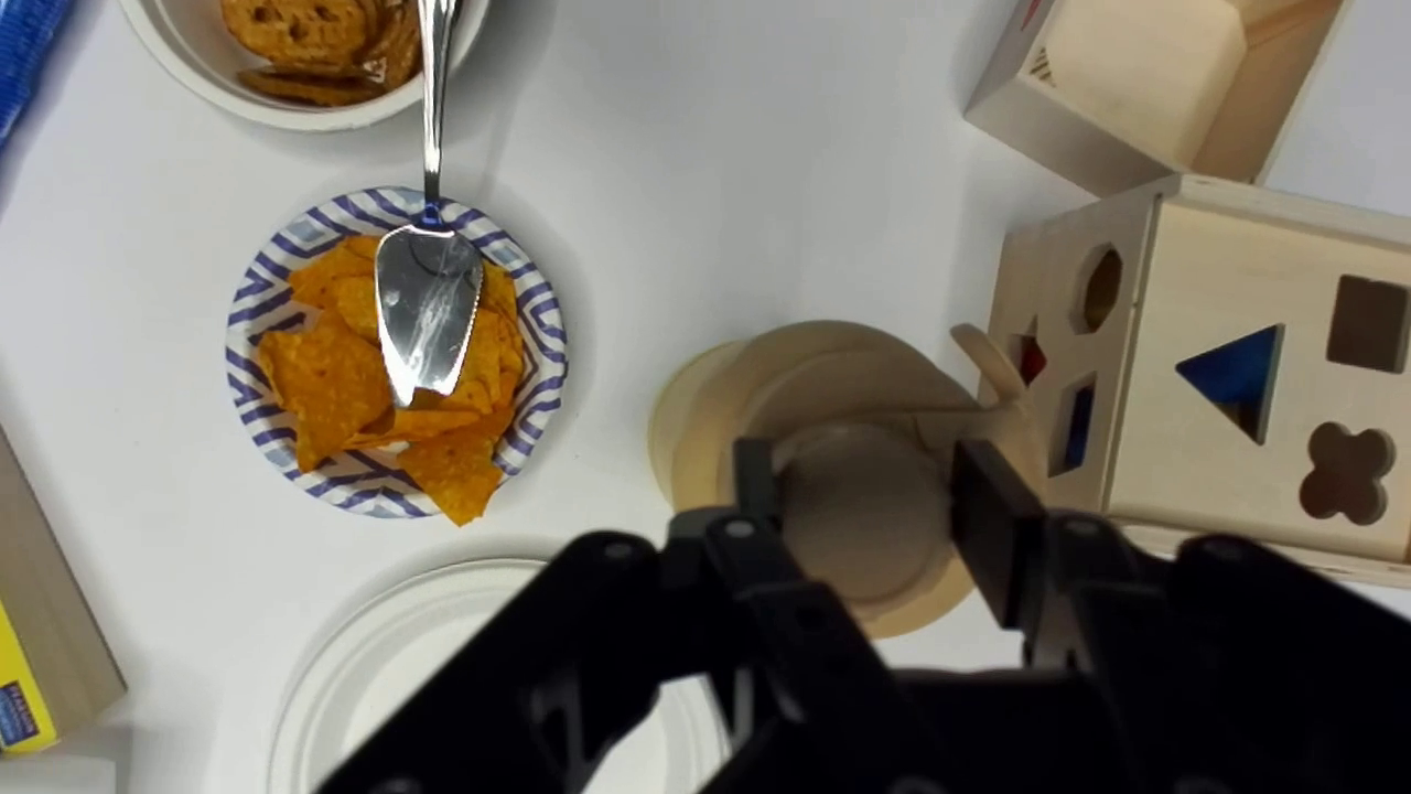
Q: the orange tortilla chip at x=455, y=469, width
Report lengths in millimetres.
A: About 41 millimetres, judging by the image.
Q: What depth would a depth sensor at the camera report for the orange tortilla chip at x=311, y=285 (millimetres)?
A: The orange tortilla chip at x=311, y=285 sits about 378 millimetres away.
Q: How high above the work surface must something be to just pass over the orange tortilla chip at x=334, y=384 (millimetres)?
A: Its top is 45 millimetres up.
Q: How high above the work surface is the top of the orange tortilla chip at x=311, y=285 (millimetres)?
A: Its top is 29 millimetres up.
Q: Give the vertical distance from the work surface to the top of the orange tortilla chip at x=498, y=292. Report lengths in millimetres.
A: It reaches 25 millimetres.
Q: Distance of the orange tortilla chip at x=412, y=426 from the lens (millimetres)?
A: 389 millimetres from the camera.
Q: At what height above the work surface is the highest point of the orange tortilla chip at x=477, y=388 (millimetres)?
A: Its top is 21 millimetres up.
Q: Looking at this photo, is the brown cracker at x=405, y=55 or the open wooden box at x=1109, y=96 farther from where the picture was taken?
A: The open wooden box is the more distant one.
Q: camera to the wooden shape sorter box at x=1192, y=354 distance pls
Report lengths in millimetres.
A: Around 312 millimetres.
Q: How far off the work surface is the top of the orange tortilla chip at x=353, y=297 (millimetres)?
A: It reaches 24 millimetres.
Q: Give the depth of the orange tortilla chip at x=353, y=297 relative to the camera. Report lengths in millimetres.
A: 384 millimetres from the camera.
